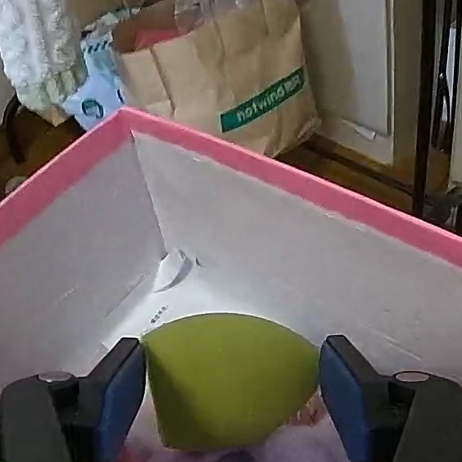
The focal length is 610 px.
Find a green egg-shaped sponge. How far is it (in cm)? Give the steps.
Position in the image: (227, 377)
Edge pixels: (225, 314), (245, 445)
Size in pixels = sqrt((245 - 225)^2 + (445 - 314)^2) = 133 px
Physical size: about 3.4 cm
Depth = focal length * physical size / size in pixels = 610 * 3.4 / 133 = 15.6 cm
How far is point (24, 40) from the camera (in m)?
0.79
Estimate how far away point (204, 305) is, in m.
0.30
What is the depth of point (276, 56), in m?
1.01
